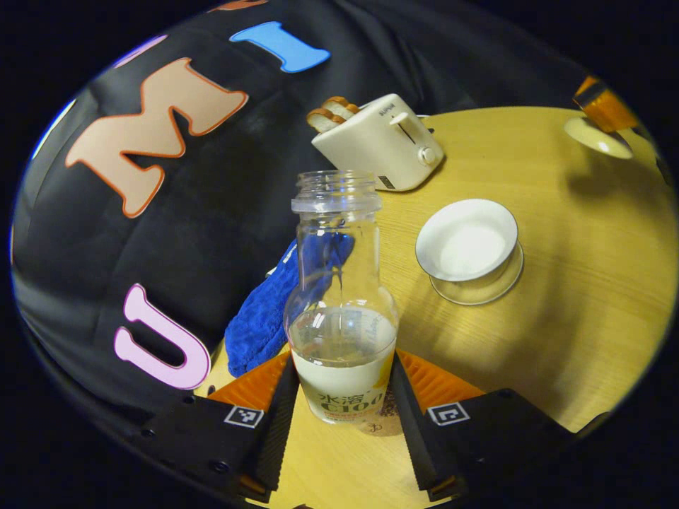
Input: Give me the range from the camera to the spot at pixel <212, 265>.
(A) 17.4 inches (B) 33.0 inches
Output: A
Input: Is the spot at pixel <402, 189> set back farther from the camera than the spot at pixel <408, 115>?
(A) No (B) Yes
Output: B
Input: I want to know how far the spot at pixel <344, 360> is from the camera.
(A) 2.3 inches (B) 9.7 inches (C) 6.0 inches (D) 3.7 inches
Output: D
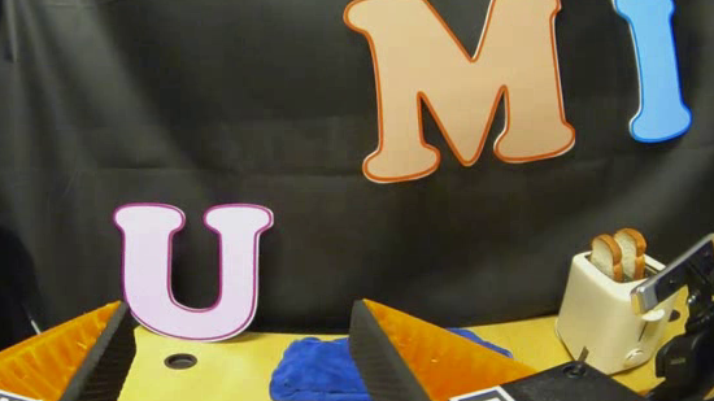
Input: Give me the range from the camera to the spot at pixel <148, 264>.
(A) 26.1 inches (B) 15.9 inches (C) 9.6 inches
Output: A
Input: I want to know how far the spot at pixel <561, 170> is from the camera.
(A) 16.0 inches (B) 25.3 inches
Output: B
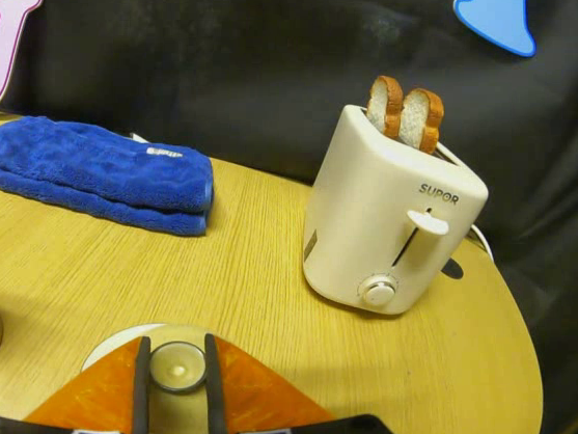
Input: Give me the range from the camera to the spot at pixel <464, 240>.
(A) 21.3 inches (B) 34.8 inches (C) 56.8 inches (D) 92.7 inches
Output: A
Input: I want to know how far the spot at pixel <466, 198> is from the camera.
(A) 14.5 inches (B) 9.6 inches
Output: B
